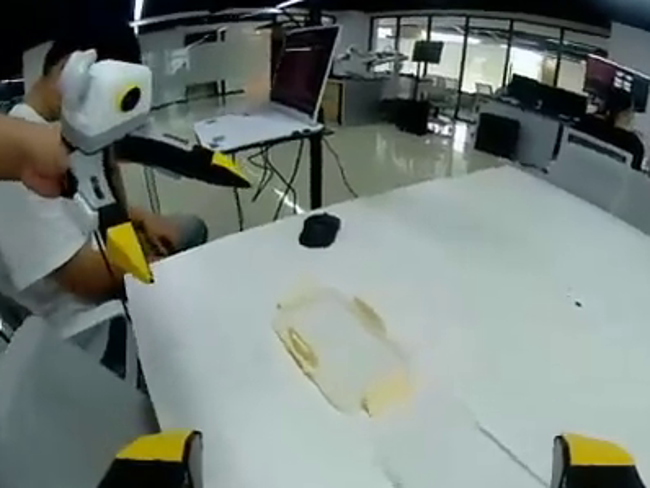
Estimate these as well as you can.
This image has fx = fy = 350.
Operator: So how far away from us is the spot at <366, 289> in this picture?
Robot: 490 mm
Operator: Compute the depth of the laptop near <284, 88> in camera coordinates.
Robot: 871 mm
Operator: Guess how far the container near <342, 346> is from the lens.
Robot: 396 mm
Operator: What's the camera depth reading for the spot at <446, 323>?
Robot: 422 mm
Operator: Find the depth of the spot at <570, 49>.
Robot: 3279 mm
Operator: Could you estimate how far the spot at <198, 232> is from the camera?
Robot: 1022 mm
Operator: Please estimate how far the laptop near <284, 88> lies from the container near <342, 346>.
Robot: 736 mm
